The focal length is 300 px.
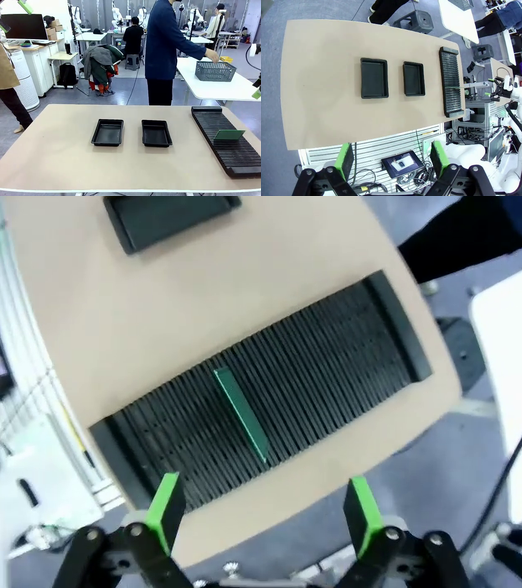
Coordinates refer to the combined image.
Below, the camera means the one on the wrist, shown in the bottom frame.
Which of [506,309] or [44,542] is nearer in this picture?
[44,542]

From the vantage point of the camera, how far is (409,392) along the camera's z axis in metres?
0.458

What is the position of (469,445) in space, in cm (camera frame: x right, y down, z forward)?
(126.7, 31.8, 148.8)

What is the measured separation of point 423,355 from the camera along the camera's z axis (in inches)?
16.15

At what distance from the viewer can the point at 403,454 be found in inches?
56.35

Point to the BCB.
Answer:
(241, 413)

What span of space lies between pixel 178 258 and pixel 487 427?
1.939 metres

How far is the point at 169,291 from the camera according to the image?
0.410 meters

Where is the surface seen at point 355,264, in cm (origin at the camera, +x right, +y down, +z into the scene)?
(15.3, -20.8, 44.3)

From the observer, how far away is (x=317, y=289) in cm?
43.6

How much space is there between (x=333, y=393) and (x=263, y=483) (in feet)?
0.546

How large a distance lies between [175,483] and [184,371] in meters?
0.280

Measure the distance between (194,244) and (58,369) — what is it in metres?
0.286

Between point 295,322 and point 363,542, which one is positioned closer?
point 363,542

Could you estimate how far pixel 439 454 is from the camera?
1.461 meters

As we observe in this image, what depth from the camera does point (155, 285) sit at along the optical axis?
0.407m

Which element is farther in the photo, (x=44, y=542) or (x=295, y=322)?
(x=44, y=542)

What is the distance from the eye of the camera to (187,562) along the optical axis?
42.2cm
